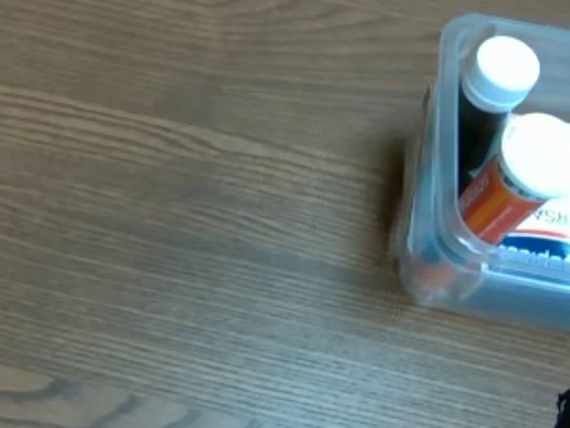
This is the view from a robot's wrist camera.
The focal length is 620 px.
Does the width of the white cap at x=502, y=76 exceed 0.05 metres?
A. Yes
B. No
B
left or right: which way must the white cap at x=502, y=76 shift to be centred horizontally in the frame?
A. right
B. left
B
